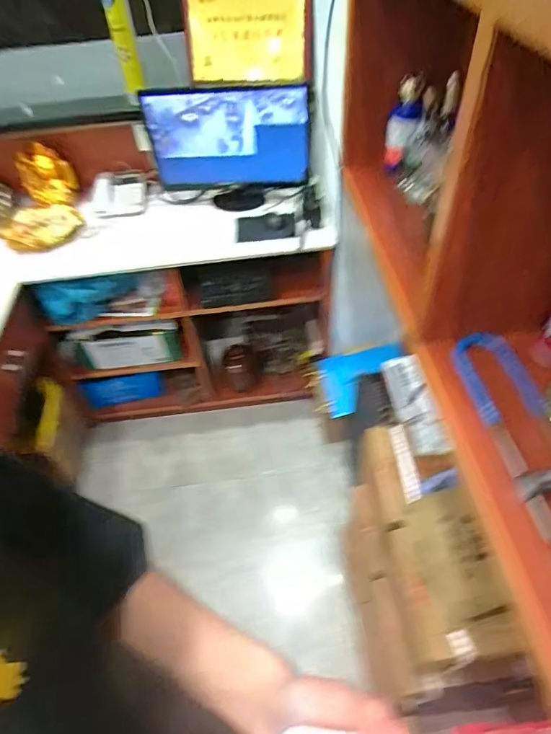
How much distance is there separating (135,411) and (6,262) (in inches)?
30.75

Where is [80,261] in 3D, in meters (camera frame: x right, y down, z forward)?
(-0.600, -0.325, 1.411)

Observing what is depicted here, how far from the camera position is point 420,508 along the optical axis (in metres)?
0.86

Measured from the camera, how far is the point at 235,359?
1.89 meters

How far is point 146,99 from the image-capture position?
140.3cm

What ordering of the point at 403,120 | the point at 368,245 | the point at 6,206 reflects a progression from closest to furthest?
1. the point at 403,120
2. the point at 368,245
3. the point at 6,206

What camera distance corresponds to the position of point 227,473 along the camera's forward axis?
1.86 meters

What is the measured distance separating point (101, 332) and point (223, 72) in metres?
1.04

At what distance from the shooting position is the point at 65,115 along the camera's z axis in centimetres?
153.7

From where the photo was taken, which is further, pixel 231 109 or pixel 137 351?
pixel 137 351

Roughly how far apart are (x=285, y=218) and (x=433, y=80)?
0.67 m

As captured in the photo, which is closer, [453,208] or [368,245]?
[453,208]

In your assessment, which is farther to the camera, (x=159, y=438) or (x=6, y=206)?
(x=159, y=438)

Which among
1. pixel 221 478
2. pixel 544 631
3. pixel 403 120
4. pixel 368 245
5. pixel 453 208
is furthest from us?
pixel 221 478

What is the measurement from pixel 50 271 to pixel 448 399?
1.18 metres

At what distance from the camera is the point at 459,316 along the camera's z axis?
0.75 metres

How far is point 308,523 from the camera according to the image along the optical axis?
1.67 meters

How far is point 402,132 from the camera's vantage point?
1049 mm

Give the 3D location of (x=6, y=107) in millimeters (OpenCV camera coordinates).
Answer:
(-878, -847, 1500)

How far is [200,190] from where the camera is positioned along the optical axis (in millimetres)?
1620

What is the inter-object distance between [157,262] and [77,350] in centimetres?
52.5

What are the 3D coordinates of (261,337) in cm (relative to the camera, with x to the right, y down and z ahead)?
(-6.7, -14.3, 219.1)

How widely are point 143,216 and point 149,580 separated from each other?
1414mm
